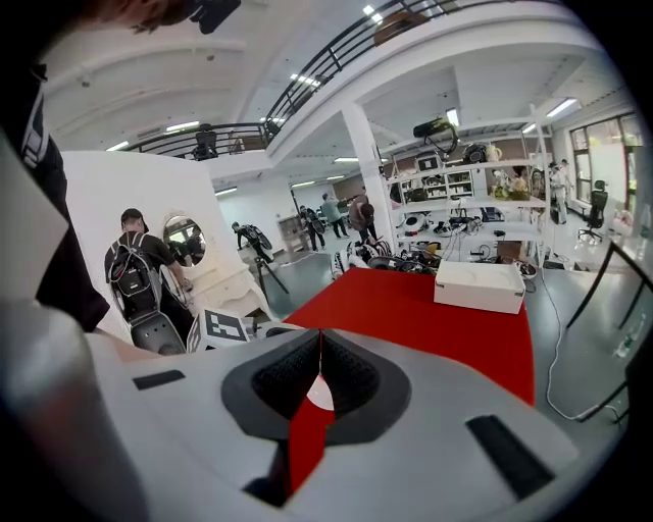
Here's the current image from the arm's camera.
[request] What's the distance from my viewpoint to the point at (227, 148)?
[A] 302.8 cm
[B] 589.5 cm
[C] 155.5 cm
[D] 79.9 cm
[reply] [A]
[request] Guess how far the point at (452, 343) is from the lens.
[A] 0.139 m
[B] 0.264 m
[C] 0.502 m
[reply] [B]
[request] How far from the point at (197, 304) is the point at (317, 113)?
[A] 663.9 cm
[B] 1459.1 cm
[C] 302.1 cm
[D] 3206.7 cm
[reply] [C]
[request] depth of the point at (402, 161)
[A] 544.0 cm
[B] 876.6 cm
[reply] [A]
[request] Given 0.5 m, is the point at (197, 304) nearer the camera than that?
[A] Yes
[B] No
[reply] [B]
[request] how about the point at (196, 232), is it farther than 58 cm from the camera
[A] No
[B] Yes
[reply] [B]
